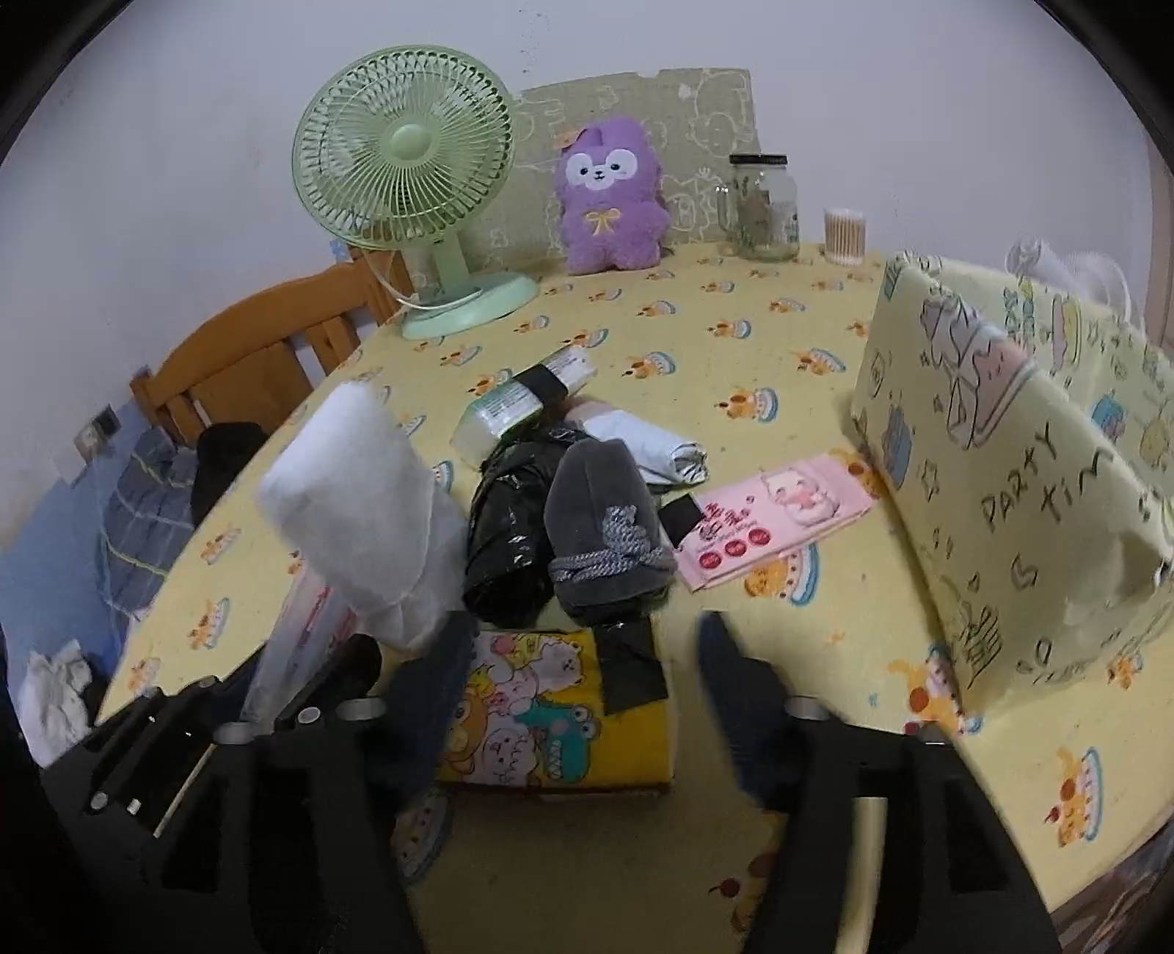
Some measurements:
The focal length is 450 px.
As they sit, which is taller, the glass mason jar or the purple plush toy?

purple plush toy

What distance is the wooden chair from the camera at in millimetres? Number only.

725

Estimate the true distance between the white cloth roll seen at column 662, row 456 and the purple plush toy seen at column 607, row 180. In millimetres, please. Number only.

451

